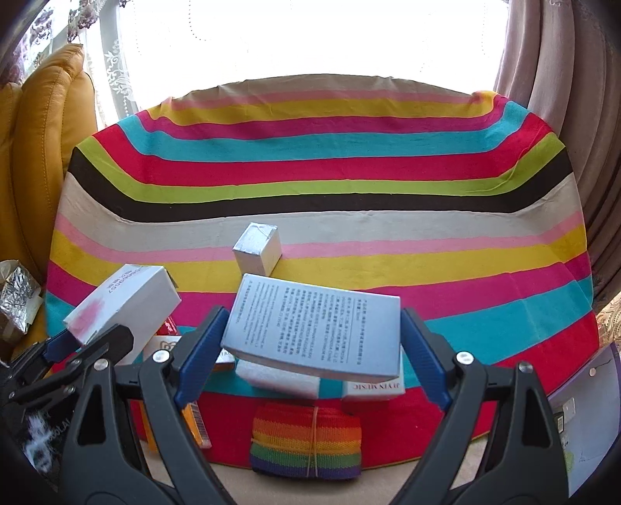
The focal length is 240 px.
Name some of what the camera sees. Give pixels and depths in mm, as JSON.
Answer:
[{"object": "rainbow strap roll", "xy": [306, 441], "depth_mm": 114}, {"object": "white foam block", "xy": [278, 379], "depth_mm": 138}, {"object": "small silver cube box", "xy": [256, 248], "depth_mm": 220}]

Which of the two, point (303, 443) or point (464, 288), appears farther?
point (464, 288)

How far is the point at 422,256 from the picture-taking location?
258mm

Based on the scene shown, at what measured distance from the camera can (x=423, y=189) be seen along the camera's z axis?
1.179 feet

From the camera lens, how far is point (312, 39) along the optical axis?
38.0 cm

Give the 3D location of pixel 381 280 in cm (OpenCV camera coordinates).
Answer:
(7.0, 3.6, 23.9)

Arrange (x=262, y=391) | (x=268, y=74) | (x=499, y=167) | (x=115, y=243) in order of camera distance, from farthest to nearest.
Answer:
(x=268, y=74)
(x=499, y=167)
(x=115, y=243)
(x=262, y=391)

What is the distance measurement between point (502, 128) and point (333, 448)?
1.892 feet

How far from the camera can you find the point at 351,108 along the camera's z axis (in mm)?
427

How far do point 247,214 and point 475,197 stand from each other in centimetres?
38.0

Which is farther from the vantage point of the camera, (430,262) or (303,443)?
(430,262)

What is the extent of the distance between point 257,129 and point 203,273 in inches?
12.53

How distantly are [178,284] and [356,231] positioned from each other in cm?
22.1

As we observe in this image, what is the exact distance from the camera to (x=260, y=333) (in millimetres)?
97

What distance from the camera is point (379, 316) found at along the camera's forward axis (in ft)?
0.34

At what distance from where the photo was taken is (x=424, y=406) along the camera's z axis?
147 mm

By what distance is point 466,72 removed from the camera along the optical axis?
1.247ft

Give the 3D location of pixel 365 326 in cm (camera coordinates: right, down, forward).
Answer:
(2.3, 3.6, 10.1)
